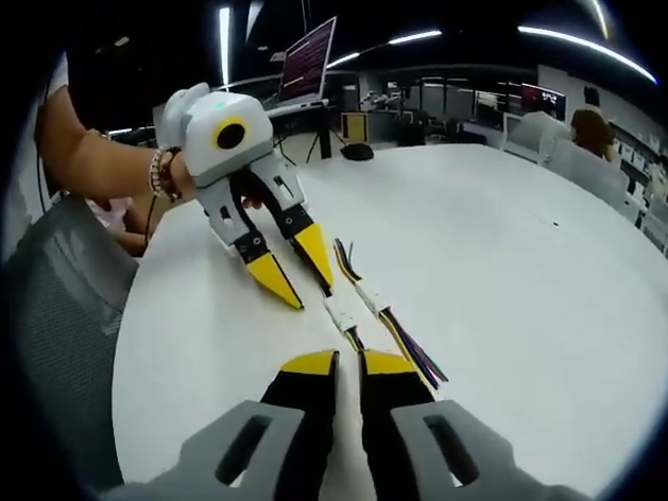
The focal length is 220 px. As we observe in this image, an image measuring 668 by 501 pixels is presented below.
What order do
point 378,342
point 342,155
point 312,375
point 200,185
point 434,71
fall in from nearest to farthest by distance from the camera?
point 312,375 → point 378,342 → point 200,185 → point 342,155 → point 434,71

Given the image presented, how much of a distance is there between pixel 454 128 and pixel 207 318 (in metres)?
5.18

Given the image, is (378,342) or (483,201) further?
(483,201)

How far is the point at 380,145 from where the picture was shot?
408.5 centimetres

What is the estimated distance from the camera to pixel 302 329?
0.15 m

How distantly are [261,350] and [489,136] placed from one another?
4334mm

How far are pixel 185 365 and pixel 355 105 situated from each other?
5849 mm

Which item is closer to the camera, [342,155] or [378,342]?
[378,342]

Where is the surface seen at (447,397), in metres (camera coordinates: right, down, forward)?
(0.066, 0.086, 0.098)

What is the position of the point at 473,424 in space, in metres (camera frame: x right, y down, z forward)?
(0.035, 0.045, 0.036)

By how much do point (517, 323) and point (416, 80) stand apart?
5.68m

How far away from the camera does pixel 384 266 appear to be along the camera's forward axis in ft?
0.65

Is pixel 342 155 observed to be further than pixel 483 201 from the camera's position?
Yes

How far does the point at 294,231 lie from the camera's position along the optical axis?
171 mm

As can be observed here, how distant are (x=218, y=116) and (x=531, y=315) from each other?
28.3cm

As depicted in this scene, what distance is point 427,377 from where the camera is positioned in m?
0.11

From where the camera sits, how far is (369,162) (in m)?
0.49

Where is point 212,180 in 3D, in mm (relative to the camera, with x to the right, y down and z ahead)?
(-103, -59, 165)

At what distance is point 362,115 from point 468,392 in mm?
5014

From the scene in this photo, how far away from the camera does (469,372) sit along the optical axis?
0.11 m

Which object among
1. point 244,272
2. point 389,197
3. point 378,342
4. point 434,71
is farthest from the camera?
point 434,71

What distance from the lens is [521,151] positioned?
1.44 meters

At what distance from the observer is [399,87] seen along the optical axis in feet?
13.35
